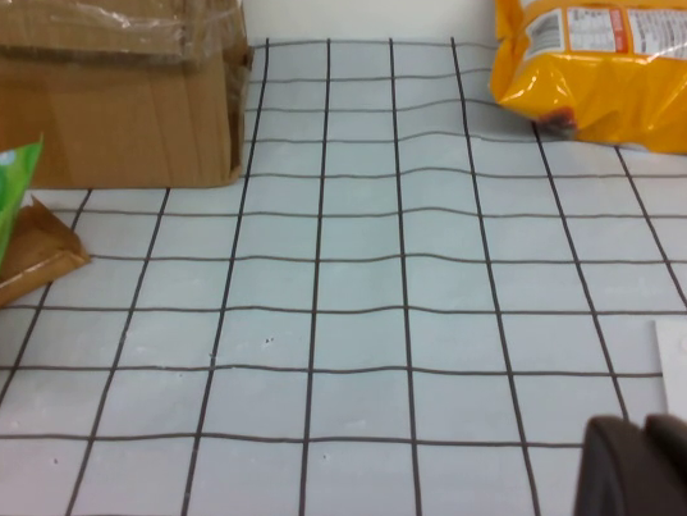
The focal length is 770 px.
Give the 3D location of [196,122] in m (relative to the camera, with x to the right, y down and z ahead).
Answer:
(-0.086, -0.079, 0.452)

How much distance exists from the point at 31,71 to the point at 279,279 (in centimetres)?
17.5

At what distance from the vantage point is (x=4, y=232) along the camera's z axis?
0.34 meters

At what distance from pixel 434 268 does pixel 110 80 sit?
0.685 feet

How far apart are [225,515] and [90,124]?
0.793ft

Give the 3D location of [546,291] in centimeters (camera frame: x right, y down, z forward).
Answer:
(11.4, 1.9, 43.7)

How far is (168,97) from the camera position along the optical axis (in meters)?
0.44

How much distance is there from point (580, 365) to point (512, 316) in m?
0.04

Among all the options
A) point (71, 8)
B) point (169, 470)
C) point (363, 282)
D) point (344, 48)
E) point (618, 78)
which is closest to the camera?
point (169, 470)

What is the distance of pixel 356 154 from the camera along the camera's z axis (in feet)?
1.74

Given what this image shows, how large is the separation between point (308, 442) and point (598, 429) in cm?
25.9

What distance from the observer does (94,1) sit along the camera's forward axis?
0.38m

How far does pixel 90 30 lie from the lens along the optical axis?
1.305 ft

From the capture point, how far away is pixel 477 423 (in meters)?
0.37

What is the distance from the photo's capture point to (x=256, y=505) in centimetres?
33.4

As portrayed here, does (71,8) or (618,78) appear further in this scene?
(618,78)

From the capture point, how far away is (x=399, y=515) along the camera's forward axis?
333 millimetres

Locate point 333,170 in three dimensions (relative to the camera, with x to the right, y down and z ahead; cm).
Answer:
(-0.7, -5.8, 51.5)

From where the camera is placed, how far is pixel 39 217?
44.6 centimetres

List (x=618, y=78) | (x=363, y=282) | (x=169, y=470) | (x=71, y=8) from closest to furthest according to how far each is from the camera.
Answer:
(x=169, y=470) < (x=71, y=8) < (x=363, y=282) < (x=618, y=78)

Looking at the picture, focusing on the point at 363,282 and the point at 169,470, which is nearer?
the point at 169,470

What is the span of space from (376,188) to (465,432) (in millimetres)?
189

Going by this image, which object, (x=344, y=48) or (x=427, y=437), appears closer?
(x=427, y=437)
